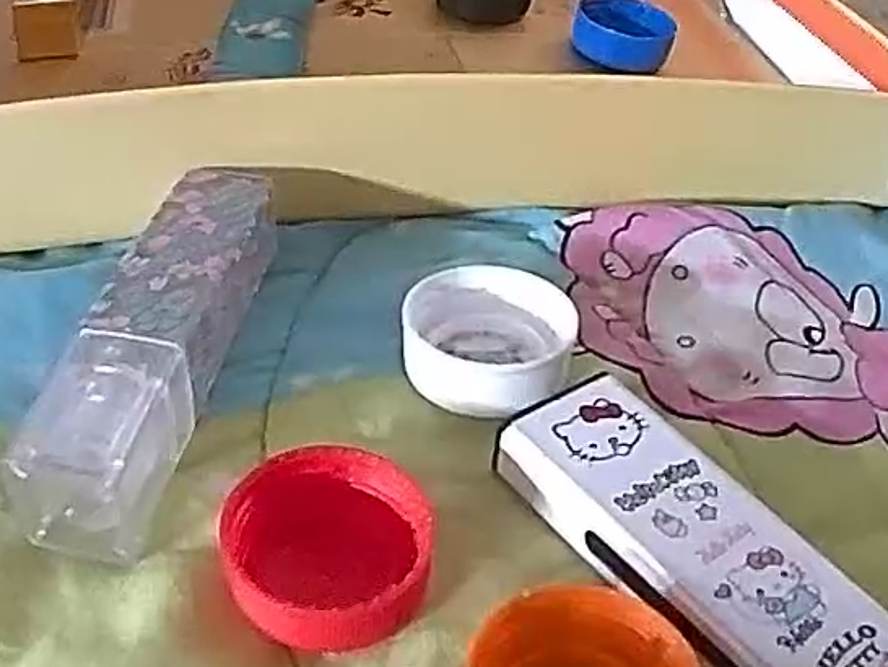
<question>Which way must the camera pan, left or right, for the blue cap at (623, 30) to leave the frame without ever passing the middle?</question>
<answer>Left.</answer>
<question>Suppose I flip the picture like a mirror. Where does the blue cap at (623, 30) land relative to the red cap at (326, 547): right or left?</question>
<answer>Left.</answer>
<question>Would shifting the red cap at (326, 547) a little to the left in the picture bring it closer to the white cap at (488, 335) there?</question>
<answer>No.</answer>
